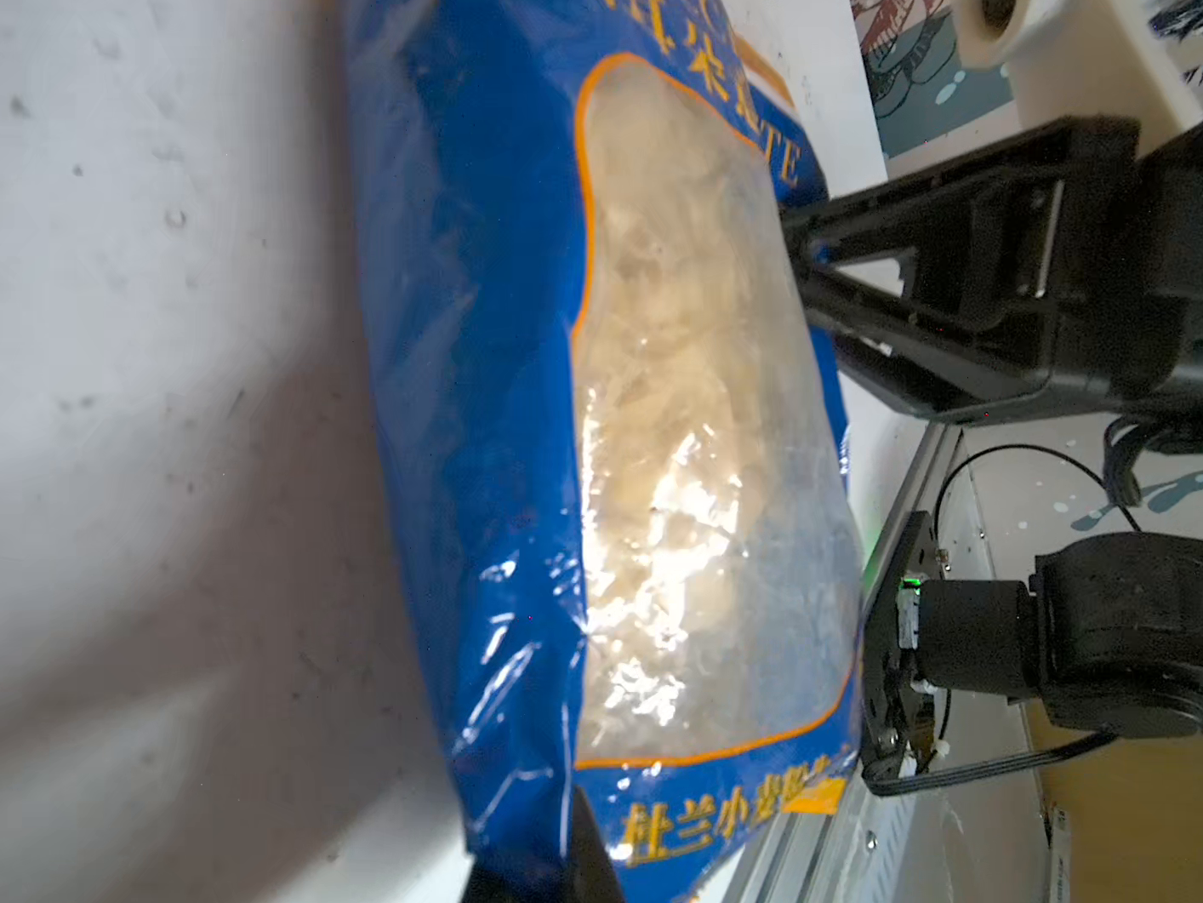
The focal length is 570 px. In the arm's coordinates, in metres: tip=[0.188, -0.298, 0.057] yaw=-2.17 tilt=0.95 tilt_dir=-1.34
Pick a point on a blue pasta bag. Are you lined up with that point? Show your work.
Blue pasta bag: at (610, 414)
Where the gripper would land, going straight down: (386, 757)
Error right in the picture ~ 0.002 m
Error up in the picture ~ 0.061 m
Picture right, in the arm's axes = (cos(yaw), sin(yaw)) = (cos(-2.17), sin(-2.17)) = (-0.564, -0.826)
Picture up, in the arm's axes = (-sin(yaw), cos(yaw)) = (0.826, -0.564)
Move = error right * picture right + error up * picture up = 0.002 * (-0.564, -0.826) + 0.061 * (0.826, -0.564) = (0.049, -0.036) m
Target = tip + move = (0.188, -0.298) + (0.049, -0.036) = (0.237, -0.334) m
Length of the move = sqrt(0.049**2 + (-0.036)**2) = 0.061 m
Lined up (within 0.02 m)? 0.061 >= 0.02, so no
